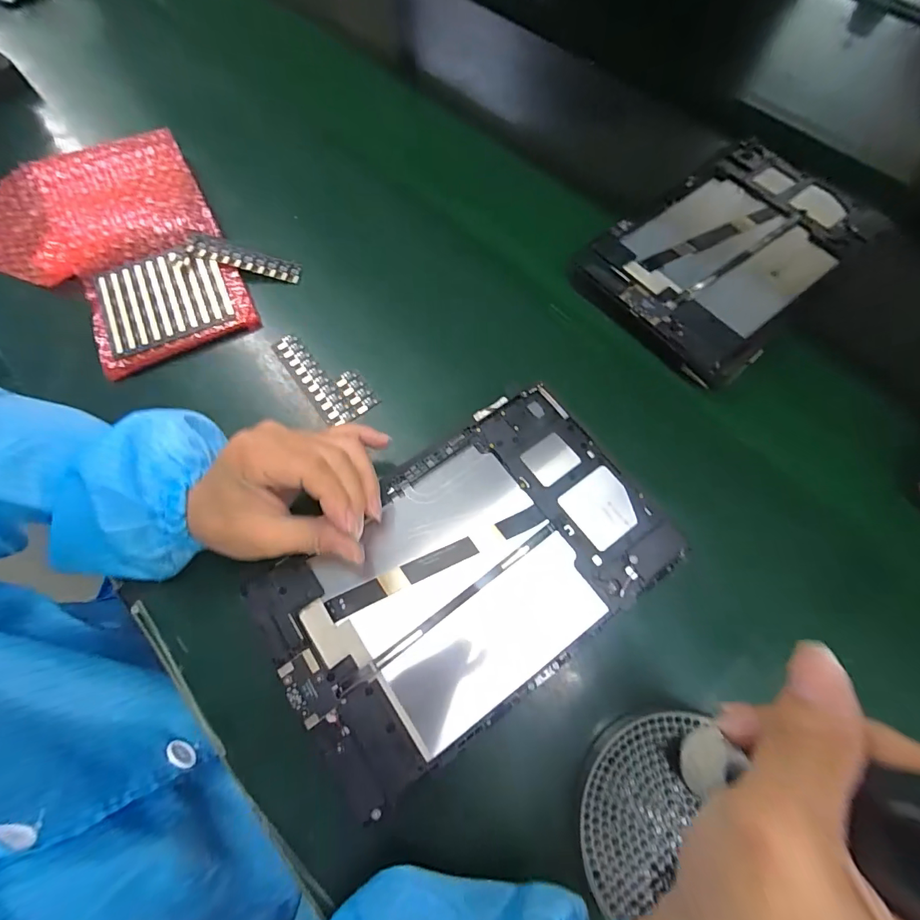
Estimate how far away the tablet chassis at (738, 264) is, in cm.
38.1
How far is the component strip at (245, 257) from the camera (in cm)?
38.8
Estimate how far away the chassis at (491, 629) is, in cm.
27.4
